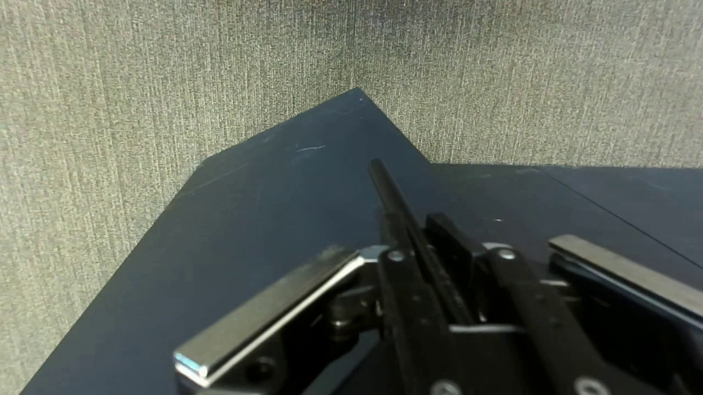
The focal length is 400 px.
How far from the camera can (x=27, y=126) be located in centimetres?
77.3

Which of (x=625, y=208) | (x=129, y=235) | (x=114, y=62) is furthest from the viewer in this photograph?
(x=129, y=235)

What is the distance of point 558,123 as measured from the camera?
34.16 inches

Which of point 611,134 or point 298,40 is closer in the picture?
point 298,40

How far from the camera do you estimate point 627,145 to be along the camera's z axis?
0.901 meters

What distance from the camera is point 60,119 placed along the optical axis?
30.44 inches

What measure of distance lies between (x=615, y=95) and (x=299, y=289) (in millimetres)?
970

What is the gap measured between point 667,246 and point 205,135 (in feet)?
2.536

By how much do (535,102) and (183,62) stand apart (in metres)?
0.707

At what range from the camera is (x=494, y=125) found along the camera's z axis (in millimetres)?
857

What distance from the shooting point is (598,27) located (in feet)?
2.619

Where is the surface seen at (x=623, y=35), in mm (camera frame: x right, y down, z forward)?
(545, -326, 809)

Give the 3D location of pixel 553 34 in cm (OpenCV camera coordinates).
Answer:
(39.8, -32.4, 79.6)

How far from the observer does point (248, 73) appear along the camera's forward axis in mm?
774

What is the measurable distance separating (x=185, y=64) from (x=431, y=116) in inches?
19.33

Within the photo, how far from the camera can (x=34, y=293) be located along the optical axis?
2.983ft

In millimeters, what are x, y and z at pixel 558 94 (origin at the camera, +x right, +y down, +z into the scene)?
(434, -217, 843)

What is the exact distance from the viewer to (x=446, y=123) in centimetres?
84.6

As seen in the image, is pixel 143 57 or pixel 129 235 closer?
pixel 143 57

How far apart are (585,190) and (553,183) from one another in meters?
0.051

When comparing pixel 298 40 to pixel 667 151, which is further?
pixel 667 151

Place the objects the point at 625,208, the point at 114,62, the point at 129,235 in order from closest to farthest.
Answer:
the point at 625,208 → the point at 114,62 → the point at 129,235

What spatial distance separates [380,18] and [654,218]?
558 mm
